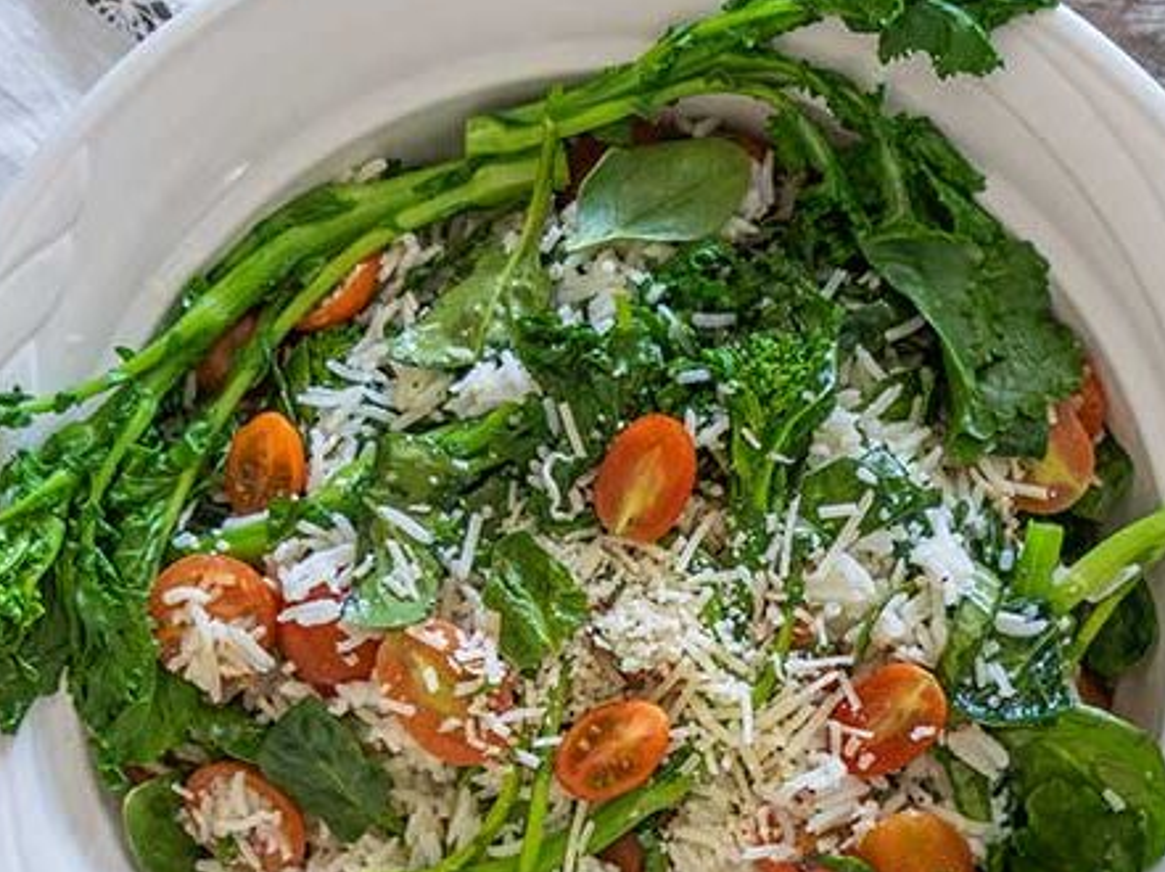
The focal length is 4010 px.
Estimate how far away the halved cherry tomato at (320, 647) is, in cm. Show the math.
Opposite edges: (286, 602), (361, 682)
Real size: about 2.3 cm
Size in the image = sqrt((361 - 286)^2 + (682 - 602)^2) = 110 px
Depth = focal length * real size / size in the image = 4010 * 2.3 / 110 = 83.8 cm
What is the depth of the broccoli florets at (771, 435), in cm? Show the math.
Opposite edges: (758, 330), (758, 519)
Real size: about 4.0 cm
Size in the image = 519 - 330 = 189 px
Depth = focal length * real size / size in the image = 4010 * 4.0 / 189 = 84.9 cm
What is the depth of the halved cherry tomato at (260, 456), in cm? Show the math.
Opposite edges: (265, 411), (265, 509)
Real size: about 2.1 cm
Size in the image = 509 - 411 = 98 px
Depth = focal length * real size / size in the image = 4010 * 2.1 / 98 = 85.9 cm
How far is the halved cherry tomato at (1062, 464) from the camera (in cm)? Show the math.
Opposite edges: (1074, 403), (1023, 510)
Real size: about 2.6 cm
Size in the image = sqrt((1074 - 1023)^2 + (510 - 403)^2) = 119 px
Depth = focal length * real size / size in the image = 4010 * 2.6 / 119 = 87.6 cm
